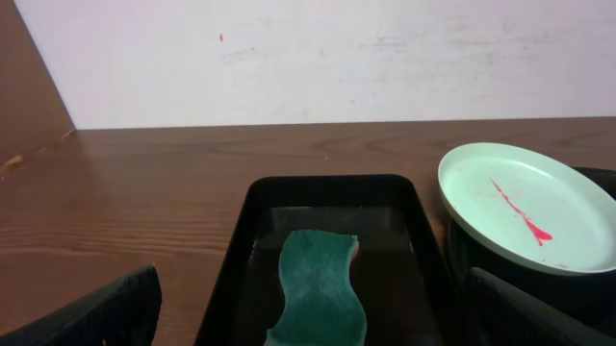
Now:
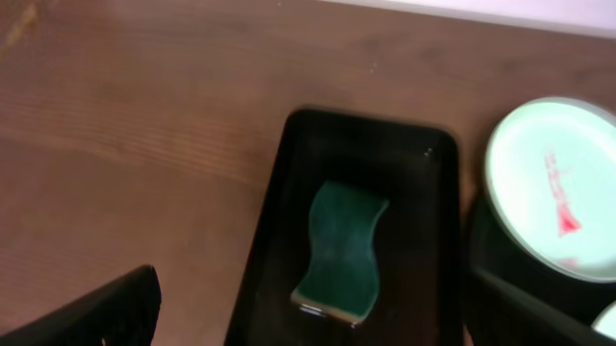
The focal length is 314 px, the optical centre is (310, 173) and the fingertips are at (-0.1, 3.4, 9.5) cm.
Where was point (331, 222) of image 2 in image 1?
[301, 263]
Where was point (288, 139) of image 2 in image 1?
[251, 203]
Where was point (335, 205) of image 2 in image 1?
[303, 247]
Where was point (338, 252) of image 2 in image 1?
[313, 289]
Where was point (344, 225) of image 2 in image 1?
[315, 262]
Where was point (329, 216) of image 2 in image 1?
[298, 258]
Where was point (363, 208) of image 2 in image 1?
[333, 244]
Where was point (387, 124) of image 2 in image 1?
[344, 178]
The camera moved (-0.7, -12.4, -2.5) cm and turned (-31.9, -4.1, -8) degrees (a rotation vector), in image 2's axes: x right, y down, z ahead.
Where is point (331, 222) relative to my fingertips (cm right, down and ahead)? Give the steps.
In image 1: (301, 263)
Lens distortion: small
Corrected for the turn = (301, 263) rotated by (31.9, 4.1, 8) degrees = (324, 83)
Parallax in y = 83 - 222 = -139 px
Pixels from centre = 83 - 173 = -90 px
Depth = (focal length * move down - pixels from centre * move ahead) / parallax = (314 * (-12.4) - (-90) * (-2.5)) / (-139) = (-3893.6 - 225) / (-139) = -4118.6 / (-139) = 29.6 cm
Right of the camera = (x - centre x) * depth / focal length = (331 - 310) * 29.6 / 314 = 2.0 cm
Down from the camera = (y - centre y) * depth / focal length = (222 - 173) * 29.6 / 314 = 4.6 cm
Offset = (right, down, depth) - fingertips = (2.0, 4.6, 29.6) - (-0.1, 3.4, 9.5) = (2.1, 1.2, 20.1) cm
Is that point where the fingertips would close? no
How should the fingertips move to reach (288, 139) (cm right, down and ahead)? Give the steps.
In image 1: (251, 203)
Lens distortion: small
Corrected for the turn = (251, 203) rotated by (31.9, 4.1, 8) degrees = (278, 10)
Parallax in y = 10 - 139 = -129 px
Pixels from centre = 10 - 173 = -163 px
Depth = (focal length * move down - pixels from centre * move ahead) / parallax = (314 * (-12.4) - (-163) * (-2.5)) / (-129) = (-3893.6 - 407.5) / (-129) = -4301.1 / (-129) = 33.3 cm
Right of the camera = (x - centre x) * depth / focal length = (288 - 310) * 33.3 / 314 = -2.3 cm
Down from the camera = (y - centre y) * depth / focal length = (139 - 173) * 33.3 / 314 = -3.6 cm
Offset = (right, down, depth) - fingertips = (-2.3, -3.6, 33.3) - (-0.1, 3.4, 9.5) = (-2.2, -7.0, 23.8) cm
Is that point where the fingertips would close? no
